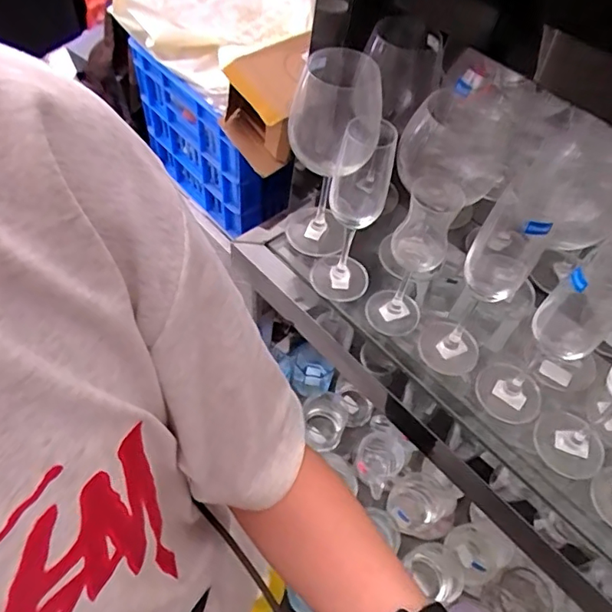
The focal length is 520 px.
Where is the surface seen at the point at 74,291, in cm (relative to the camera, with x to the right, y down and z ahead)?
(-9.3, -0.6, 20.9)

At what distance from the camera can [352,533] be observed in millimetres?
342

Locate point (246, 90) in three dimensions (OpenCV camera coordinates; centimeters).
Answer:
(-7.4, -27.0, 65.1)

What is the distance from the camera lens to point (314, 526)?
343 mm

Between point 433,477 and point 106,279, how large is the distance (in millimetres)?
691

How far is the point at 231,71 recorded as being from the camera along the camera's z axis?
65.9 cm

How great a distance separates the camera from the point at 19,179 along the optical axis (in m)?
0.194

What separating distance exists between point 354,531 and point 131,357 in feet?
0.644

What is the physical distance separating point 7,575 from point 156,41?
0.802 metres

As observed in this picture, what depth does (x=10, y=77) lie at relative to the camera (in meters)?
0.191

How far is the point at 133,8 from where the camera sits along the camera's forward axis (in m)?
0.802

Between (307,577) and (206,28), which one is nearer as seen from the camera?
(307,577)

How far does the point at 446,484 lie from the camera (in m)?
0.784

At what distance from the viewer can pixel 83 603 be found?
238 millimetres

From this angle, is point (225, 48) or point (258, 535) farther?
point (225, 48)

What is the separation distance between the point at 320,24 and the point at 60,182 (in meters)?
0.464

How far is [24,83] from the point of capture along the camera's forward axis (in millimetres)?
194

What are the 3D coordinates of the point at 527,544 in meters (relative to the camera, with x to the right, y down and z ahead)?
(0.213, 0.229, 0.501)

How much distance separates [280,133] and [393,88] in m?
0.162

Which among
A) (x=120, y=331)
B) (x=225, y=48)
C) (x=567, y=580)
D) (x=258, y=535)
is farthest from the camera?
(x=225, y=48)

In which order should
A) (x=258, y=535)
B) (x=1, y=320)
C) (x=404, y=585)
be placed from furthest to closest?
(x=258, y=535), (x=404, y=585), (x=1, y=320)

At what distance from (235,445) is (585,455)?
1.246 feet

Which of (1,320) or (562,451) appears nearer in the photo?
(1,320)
